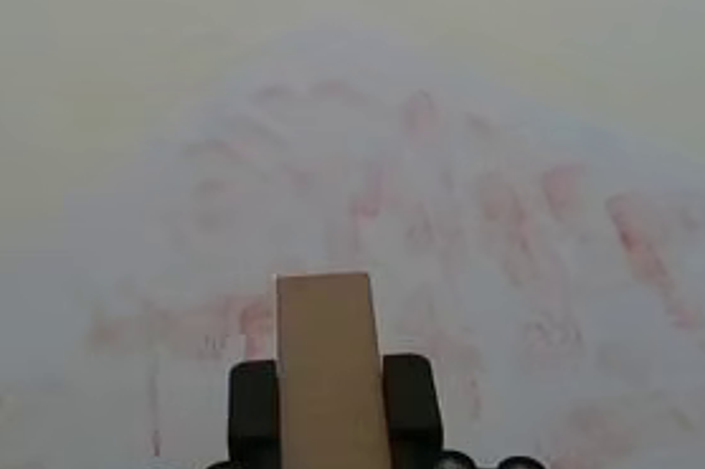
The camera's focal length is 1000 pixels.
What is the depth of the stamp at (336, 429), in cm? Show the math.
Physical span ≈ 1.7 cm
Endpoints: (281, 432), (387, 427)
Apparent span = √((387 - 281)² + (432 - 427)²) = 106 px
Depth = focal length × physical span / apparent span = 1000 × 1.7 / 106 = 16.0 cm
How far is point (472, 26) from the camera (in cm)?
31.5
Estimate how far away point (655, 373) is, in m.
0.221
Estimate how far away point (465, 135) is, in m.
0.277
